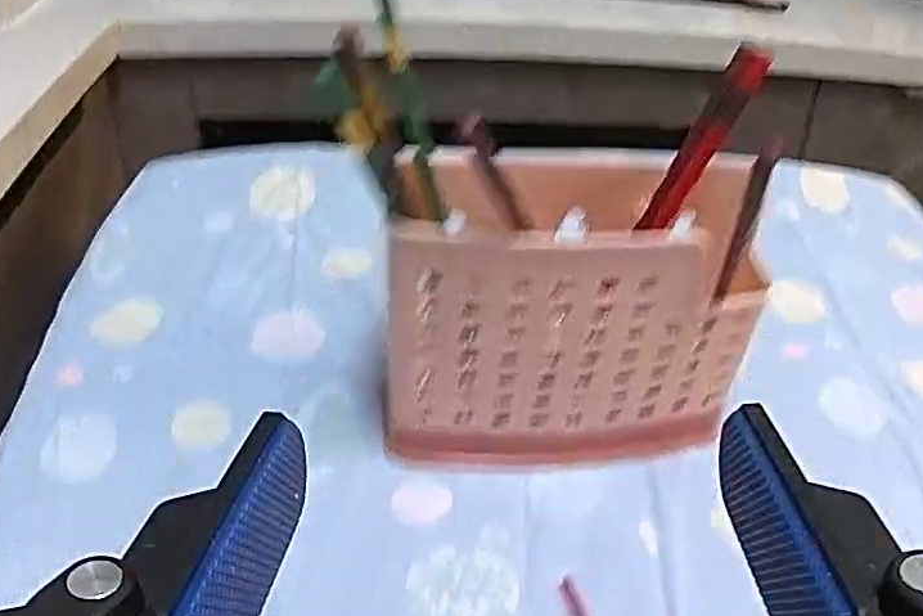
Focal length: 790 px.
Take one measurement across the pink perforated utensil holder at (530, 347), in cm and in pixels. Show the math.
True size ≈ 15.7 cm
Edge pixels: (574, 462), (579, 157)
Size in the image = √((579 − 574)² + (462 − 157)²) = 305 px
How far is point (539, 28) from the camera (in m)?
0.797
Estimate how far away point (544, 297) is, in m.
0.335
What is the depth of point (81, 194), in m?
0.696
